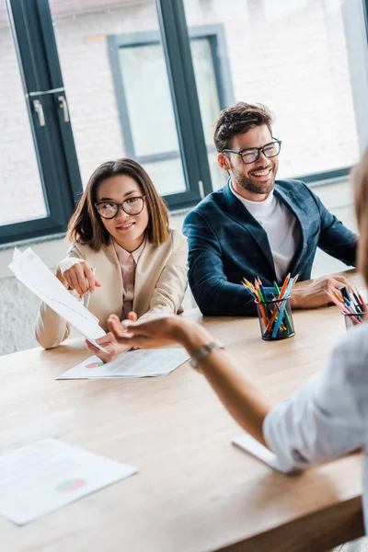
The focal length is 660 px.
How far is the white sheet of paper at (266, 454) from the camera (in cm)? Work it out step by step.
Endpoints: (235, 437), (296, 474)
Actual size ≈ 10.4 cm
Size in the image = √((296 - 235)² + (474 - 437)²) = 71 px
Depth = focal length × actual size / size in the image = 660 × 10.4 / 71 = 96.7 cm
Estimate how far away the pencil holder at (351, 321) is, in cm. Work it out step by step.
Endpoints: (342, 313), (364, 313)
Actual size ≈ 4.5 cm
Size in the image = 364 - 342 = 22 px
Depth = focal length × actual size / size in the image = 660 × 4.5 / 22 = 135.0 cm
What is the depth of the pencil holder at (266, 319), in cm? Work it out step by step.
Endpoints: (272, 299), (278, 340)
Actual size ≈ 9.8 cm
Size in the image = √((278 - 272)² + (340 - 299)²) = 41 px
Depth = focal length × actual size / size in the image = 660 × 9.8 / 41 = 157.8 cm
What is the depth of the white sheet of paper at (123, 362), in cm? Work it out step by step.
Endpoints: (70, 369), (187, 360)
Actual size ≈ 27.3 cm
Size in the image = √((187 - 70)² + (369 - 360)²) = 117 px
Depth = focal length × actual size / size in the image = 660 × 27.3 / 117 = 154.0 cm
